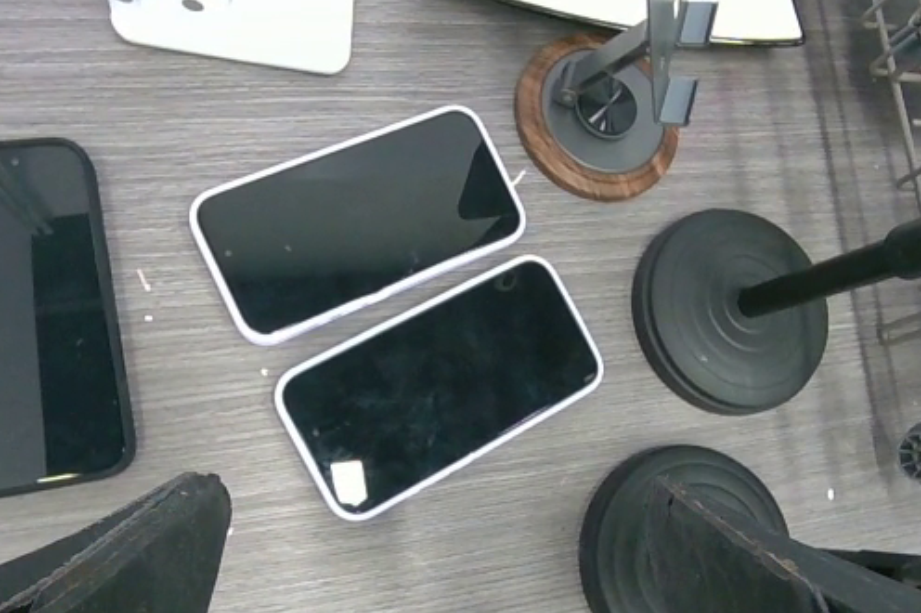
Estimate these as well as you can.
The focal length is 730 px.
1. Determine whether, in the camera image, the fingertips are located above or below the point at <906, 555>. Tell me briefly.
The fingertips appear above the point at <906, 555> in the camera image.
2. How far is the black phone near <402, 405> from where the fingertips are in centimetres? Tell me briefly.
Distance is 18.7 centimetres.
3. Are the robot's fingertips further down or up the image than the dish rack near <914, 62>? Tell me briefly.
The robot's fingertips are further down in the image.
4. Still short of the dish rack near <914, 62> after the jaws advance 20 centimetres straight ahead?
yes
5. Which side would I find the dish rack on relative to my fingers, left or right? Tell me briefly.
Right, no doubt.
